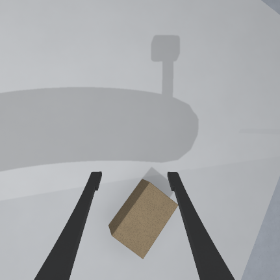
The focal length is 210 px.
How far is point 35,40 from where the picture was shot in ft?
0.91

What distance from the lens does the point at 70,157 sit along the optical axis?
0.920 feet

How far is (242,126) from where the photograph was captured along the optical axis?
1.163ft

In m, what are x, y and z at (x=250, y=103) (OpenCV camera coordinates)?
(0.191, -0.063, 0.362)

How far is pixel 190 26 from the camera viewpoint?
34.3 cm

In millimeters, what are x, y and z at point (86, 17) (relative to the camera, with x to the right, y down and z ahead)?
(-81, -184, 299)

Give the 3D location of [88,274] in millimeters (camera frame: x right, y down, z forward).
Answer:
(-68, 176, 277)

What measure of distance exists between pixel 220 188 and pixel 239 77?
19.2 centimetres

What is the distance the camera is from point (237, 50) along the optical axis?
0.36 metres

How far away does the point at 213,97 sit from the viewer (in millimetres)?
344

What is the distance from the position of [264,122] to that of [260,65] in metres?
0.10

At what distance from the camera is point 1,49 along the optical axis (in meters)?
0.27

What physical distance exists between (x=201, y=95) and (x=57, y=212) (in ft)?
0.91

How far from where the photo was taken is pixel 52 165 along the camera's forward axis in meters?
0.27

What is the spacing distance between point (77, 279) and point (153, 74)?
30.3 centimetres

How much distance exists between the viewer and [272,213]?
117.2 centimetres
